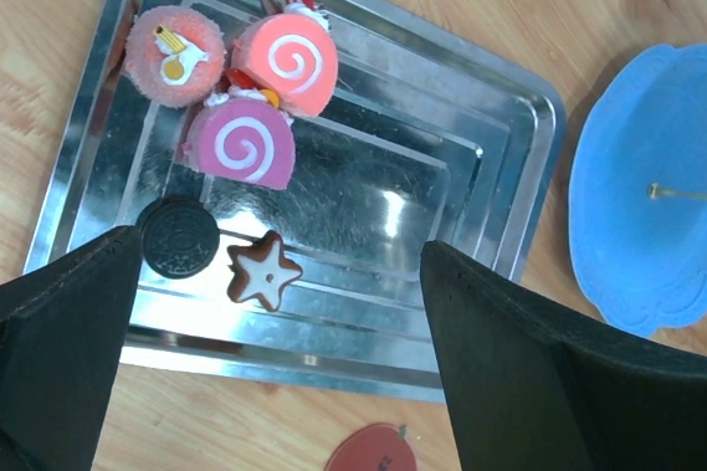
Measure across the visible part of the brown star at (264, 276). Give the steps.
Physical size ≈ 4.8 cm
Edges: (263, 308), (266, 232)
Size in the image = √((266 - 263)² + (308 - 232)²) = 76 px
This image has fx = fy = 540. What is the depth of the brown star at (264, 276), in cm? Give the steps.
Distance = focal length × physical size / size in the image = 540 × 4.8 / 76 = 34.1 cm
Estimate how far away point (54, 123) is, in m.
0.292
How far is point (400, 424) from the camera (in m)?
0.407
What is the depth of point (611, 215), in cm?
46.3
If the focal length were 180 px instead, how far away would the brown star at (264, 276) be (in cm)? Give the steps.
Distance = focal length × physical size / size in the image = 180 × 4.8 / 76 = 11.4 cm
